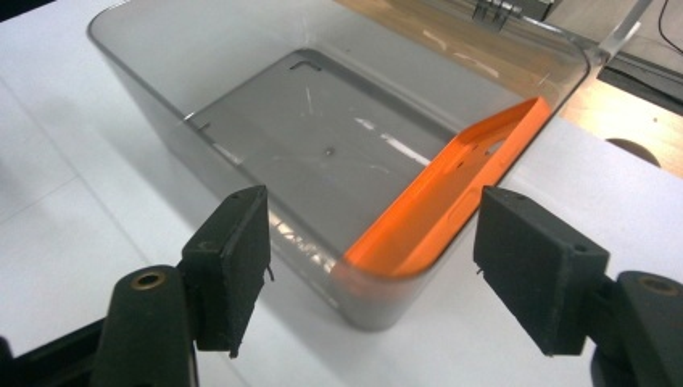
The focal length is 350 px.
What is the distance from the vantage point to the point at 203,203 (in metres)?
0.246

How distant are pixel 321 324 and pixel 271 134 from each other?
15.0cm

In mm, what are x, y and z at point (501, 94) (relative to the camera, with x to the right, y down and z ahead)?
(139, -85, 301)

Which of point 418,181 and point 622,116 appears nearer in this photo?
point 418,181

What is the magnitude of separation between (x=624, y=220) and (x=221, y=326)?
0.895ft

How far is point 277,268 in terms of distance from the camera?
221mm

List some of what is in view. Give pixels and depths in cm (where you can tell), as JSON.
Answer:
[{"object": "flat orange plastic case", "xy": [447, 202]}, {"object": "translucent grey plastic bin", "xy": [242, 89], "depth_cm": 30.5}]

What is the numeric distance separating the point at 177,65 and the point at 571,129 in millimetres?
309

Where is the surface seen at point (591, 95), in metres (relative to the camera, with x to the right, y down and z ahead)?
(0.239, -0.092, 0.330)

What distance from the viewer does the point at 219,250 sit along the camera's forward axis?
6.8 centimetres

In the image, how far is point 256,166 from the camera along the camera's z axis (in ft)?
0.858

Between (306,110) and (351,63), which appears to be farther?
(351,63)

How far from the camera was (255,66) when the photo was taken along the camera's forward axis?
0.323m

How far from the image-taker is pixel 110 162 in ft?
0.875

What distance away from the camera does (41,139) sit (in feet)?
0.912

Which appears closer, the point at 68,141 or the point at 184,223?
the point at 184,223

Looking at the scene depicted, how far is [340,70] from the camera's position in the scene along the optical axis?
0.319 m

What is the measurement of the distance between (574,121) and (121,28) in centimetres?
36.0
